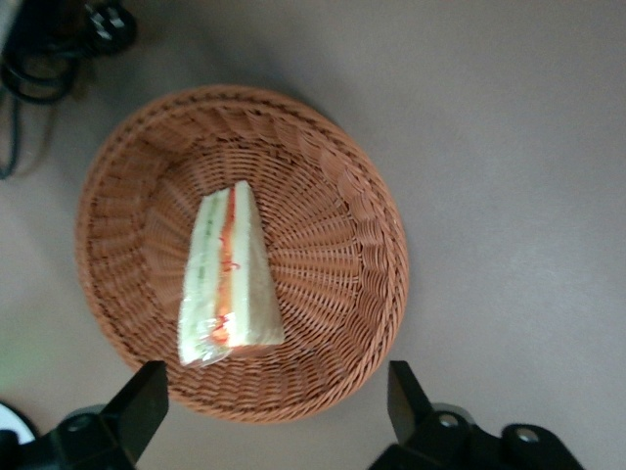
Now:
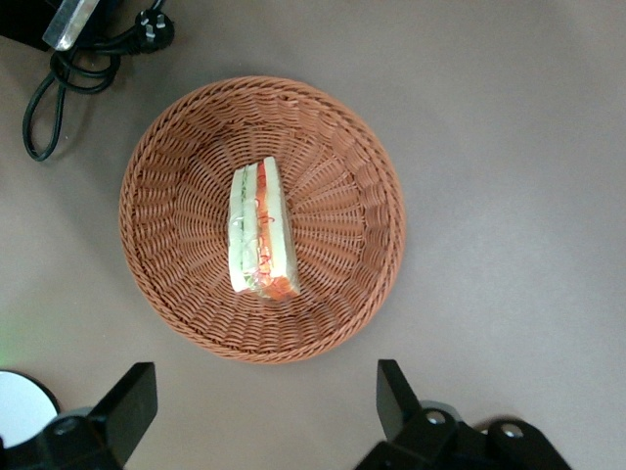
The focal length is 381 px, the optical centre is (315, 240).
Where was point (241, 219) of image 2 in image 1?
[201, 264]
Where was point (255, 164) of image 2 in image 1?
[226, 191]
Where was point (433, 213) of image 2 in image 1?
[449, 252]
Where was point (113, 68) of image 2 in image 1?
[70, 73]
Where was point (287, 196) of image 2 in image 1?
[267, 228]
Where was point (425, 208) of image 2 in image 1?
[439, 244]
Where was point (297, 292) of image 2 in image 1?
[280, 341]
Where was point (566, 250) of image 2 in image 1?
out of view
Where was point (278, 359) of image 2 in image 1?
[255, 420]
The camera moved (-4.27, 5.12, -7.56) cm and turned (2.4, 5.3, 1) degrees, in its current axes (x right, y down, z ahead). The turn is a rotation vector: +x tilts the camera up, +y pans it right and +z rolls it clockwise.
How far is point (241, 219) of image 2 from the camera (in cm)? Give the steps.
Same point in image 1: (201, 264)
Lens distortion: small
With the camera's turn undone = (201, 264) rotated by (-2.4, -5.3, -1) degrees = (161, 284)
Parallax in x = 161 − 241 = -80 px
Pixels from centre = 161 − 315 = -154 px
Depth = (focal length × move right − pixels from centre × move ahead) / parallax = (381 × (-4.27) − (-154) × (-7.56)) / (-80) = (-1626.87 − 1164.24) / (-80) = -2791.11 / (-80) = 34.9 cm
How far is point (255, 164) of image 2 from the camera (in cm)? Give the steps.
Same point in image 1: (226, 191)
Lens distortion: small
With the camera's turn undone = (226, 191) rotated by (-2.4, -5.3, -1) degrees = (188, 208)
Parallax in x = 188 − 255 = -67 px
Pixels from centre = 188 − 315 = -127 px
Depth = (focal length × move right − pixels from centre × move ahead) / parallax = (381 × (-4.27) − (-127) × (-7.56)) / (-67) = (-1626.87 − 960.12) / (-67) = -2586.99 / (-67) = 38.6 cm
